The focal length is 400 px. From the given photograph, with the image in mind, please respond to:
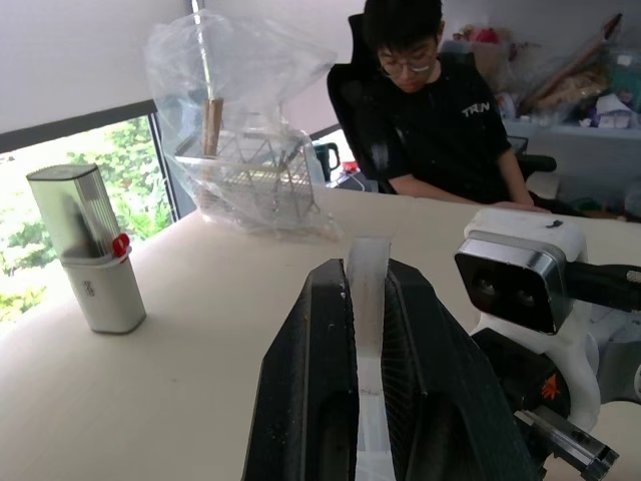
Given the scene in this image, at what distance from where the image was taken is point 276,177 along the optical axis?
0.559 m

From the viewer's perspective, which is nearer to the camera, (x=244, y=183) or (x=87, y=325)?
(x=87, y=325)

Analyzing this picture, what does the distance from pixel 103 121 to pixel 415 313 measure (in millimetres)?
905

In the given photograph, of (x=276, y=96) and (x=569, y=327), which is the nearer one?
(x=569, y=327)

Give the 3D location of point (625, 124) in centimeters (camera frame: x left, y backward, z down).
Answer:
(-101.7, -130.7, -39.2)

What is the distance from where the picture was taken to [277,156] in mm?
536

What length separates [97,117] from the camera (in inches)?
31.31

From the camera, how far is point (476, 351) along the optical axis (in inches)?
2.69

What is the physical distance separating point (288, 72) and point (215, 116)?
116 mm

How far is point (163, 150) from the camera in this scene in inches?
23.34

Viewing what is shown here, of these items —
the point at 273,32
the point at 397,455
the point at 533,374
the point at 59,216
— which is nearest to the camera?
the point at 397,455

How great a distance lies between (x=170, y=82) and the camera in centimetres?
52.7

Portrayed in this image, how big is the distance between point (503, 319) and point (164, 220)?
105.2 centimetres

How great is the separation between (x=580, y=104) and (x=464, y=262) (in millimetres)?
1544

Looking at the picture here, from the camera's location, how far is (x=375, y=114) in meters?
1.018

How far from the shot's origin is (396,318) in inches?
2.97

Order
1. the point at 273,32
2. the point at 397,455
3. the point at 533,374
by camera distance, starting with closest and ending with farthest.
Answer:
the point at 397,455 < the point at 533,374 < the point at 273,32

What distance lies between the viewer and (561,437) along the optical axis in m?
0.149

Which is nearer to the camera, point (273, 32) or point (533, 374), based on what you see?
point (533, 374)

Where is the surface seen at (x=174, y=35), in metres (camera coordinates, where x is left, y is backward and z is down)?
(0.186, -0.500, -0.264)

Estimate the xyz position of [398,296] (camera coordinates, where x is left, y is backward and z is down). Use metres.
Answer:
(-0.015, -0.078, 0.011)

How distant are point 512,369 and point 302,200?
18.34 inches

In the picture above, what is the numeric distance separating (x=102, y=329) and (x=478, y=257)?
0.411 metres
